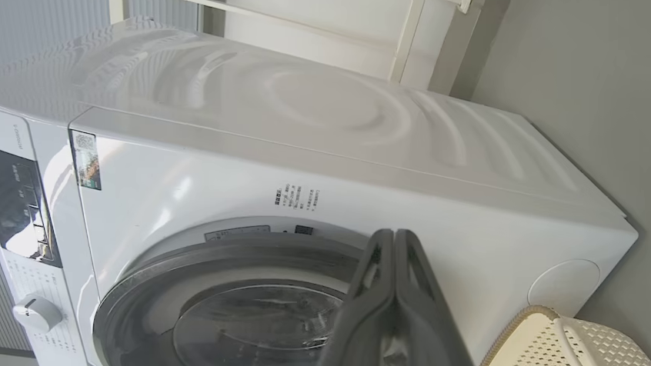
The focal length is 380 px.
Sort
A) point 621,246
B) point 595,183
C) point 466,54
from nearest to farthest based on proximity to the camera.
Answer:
point 621,246
point 595,183
point 466,54

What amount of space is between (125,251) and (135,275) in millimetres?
57

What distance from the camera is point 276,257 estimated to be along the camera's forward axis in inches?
15.38

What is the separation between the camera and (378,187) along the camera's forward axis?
0.394 metres

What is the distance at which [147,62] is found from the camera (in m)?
0.524

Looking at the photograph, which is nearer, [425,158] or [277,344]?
[425,158]

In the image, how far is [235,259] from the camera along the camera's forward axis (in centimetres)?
39.6

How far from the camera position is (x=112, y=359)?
0.480 m

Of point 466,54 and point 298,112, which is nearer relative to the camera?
point 298,112

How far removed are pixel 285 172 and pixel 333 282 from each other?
12.9cm

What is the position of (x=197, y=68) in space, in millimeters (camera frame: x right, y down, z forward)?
(-174, -158, 541)

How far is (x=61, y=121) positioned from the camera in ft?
1.246

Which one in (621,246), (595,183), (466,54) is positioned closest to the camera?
(621,246)

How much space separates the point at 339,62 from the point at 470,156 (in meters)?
0.712

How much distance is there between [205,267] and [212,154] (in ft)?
0.388

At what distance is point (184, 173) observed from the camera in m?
0.397

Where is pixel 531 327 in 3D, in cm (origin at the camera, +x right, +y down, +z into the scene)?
(28.5, 20.3, 48.5)

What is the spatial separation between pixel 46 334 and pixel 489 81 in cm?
102.8

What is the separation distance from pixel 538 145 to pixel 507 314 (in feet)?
0.940

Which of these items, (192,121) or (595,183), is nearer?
(192,121)

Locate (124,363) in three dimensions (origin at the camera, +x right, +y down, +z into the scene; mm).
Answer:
(-244, 221, 494)

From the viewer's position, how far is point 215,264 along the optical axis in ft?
1.322

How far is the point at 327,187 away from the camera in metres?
0.397
